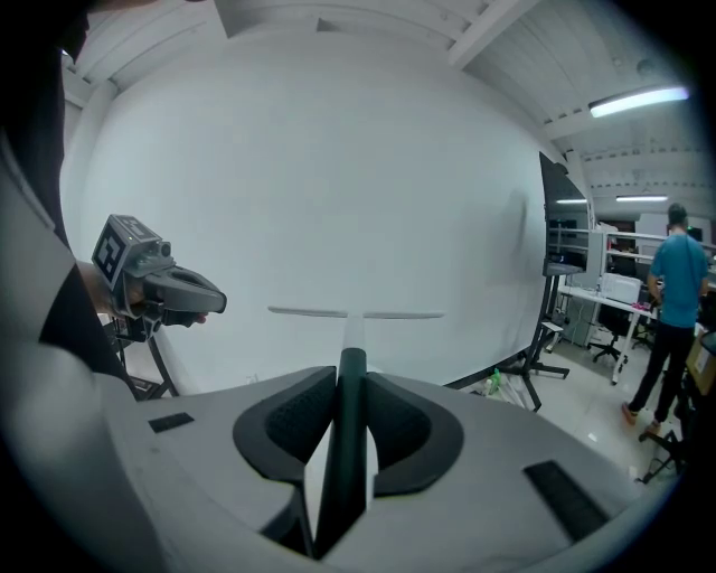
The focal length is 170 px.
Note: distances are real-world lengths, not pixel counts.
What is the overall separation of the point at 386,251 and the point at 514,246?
3.205 ft

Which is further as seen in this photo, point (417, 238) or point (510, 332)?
point (510, 332)

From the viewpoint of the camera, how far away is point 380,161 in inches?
27.17

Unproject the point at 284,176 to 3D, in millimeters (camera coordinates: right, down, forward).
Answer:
(-324, -484, 641)

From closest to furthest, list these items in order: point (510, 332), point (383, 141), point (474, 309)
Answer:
point (383, 141), point (474, 309), point (510, 332)

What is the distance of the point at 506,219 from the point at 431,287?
2.457 ft

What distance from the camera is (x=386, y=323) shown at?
838mm

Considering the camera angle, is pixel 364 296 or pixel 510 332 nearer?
pixel 364 296

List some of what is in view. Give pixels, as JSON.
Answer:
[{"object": "squeegee", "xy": [356, 316]}]

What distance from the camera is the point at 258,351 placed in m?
0.76

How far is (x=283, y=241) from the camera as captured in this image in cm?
69.6

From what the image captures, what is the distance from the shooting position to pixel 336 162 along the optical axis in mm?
663

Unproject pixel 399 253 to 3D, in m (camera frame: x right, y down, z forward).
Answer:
(0.202, -0.152, 0.786)

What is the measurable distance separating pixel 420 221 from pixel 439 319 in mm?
545

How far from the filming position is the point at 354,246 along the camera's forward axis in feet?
2.45

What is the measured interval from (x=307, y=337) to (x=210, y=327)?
522 millimetres

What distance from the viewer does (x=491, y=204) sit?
0.83m

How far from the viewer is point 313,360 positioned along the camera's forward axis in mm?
810
